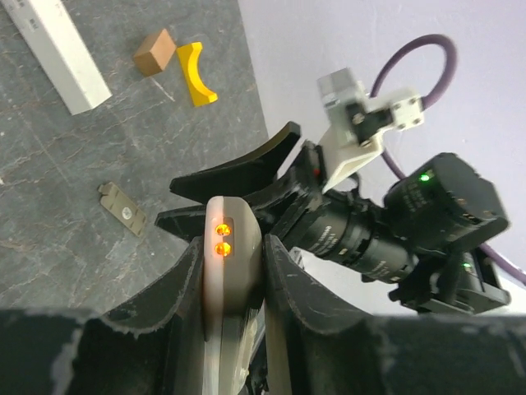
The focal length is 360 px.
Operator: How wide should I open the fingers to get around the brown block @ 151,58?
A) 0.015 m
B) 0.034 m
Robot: B
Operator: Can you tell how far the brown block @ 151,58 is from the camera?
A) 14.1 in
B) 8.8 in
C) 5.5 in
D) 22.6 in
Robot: A
